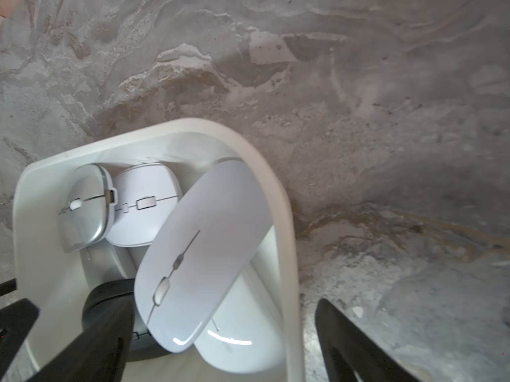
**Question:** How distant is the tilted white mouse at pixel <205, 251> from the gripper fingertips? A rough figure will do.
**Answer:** 1 inch

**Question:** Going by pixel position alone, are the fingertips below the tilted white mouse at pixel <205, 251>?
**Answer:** yes

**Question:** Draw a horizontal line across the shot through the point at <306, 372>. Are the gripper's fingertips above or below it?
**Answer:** above

